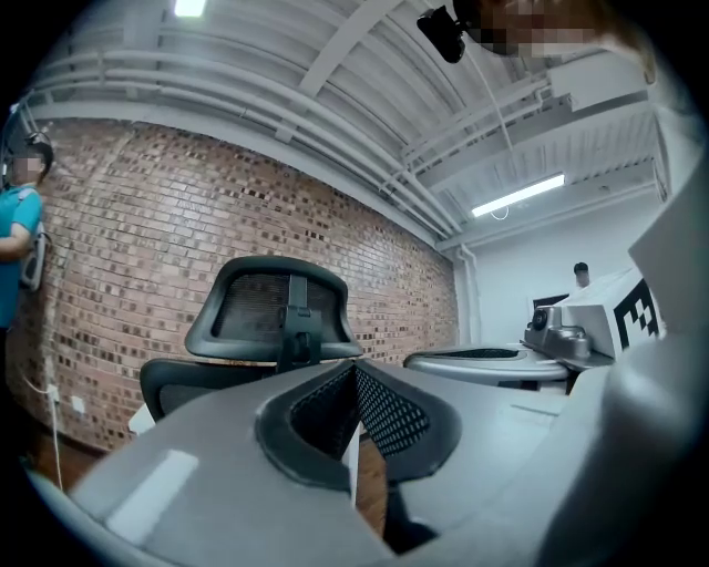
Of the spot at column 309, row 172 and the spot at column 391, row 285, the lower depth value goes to the spot at column 309, row 172.
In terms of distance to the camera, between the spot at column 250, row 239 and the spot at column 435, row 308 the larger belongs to the spot at column 435, row 308.
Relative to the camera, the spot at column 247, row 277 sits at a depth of 0.27 meters.
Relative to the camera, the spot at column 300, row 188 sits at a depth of 1.27 meters.
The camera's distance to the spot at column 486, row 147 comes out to 1.21 meters.
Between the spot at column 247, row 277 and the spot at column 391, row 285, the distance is 1.61 meters.
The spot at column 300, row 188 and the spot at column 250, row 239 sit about 0.63 meters from each other.
